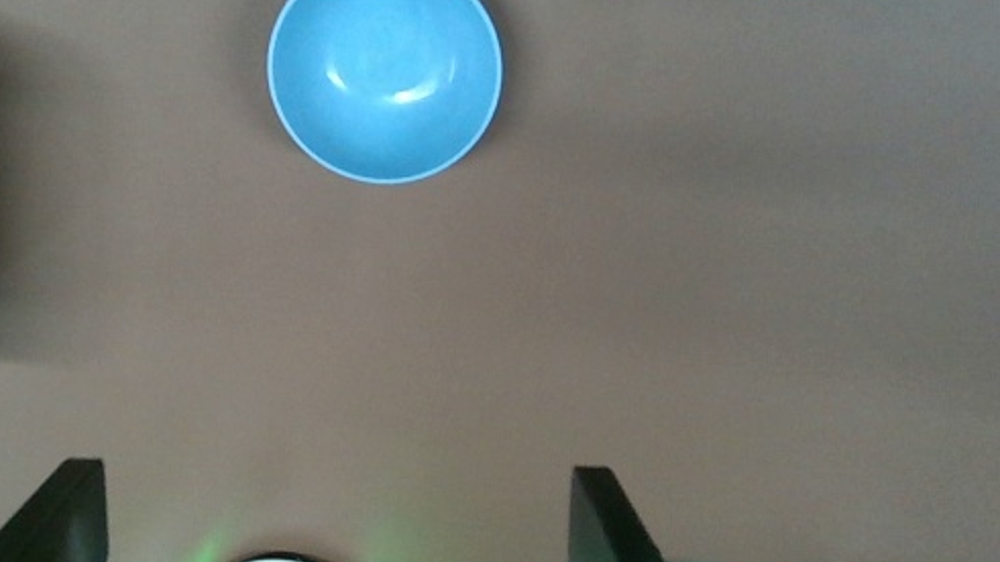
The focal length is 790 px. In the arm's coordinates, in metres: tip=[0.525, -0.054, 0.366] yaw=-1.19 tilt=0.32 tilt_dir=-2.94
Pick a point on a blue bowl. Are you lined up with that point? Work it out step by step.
Blue bowl: pixel (385, 49)
Where the gripper would land: (403, 82)
Offset right in the picture ~ -0.010 m
Offset up in the picture ~ 0.020 m
Picture right, in the arm's axes = (cos(yaw), sin(yaw)) = (cos(-1.19), sin(-1.19)) = (0.372, -0.928)
Picture up, in the arm's axes = (-sin(yaw), cos(yaw)) = (0.928, 0.372)
Move = offset right * picture right + offset up * picture up = -0.010 * (0.372, -0.928) + 0.020 * (0.928, 0.372) = (0.015, 0.017) m
New position = tip + move = (0.525, -0.054) + (0.015, 0.017) = (0.540, -0.037) m
Distance to move = sqrt(0.015**2 + 0.017**2) = 0.023 m
Lined up (within 0.02 m)? 0.023 >= 0.02, so no
